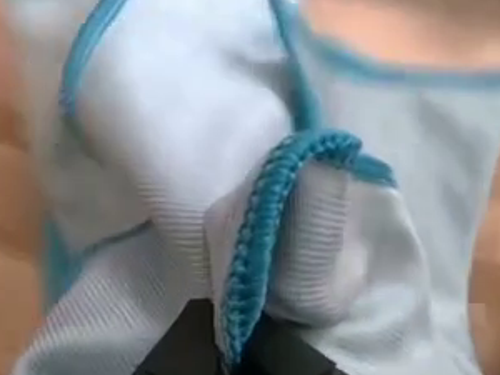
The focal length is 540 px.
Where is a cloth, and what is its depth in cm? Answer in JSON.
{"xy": [174, 77], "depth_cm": 16.4}
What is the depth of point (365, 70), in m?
0.210
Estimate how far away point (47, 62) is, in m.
0.193
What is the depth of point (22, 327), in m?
0.209
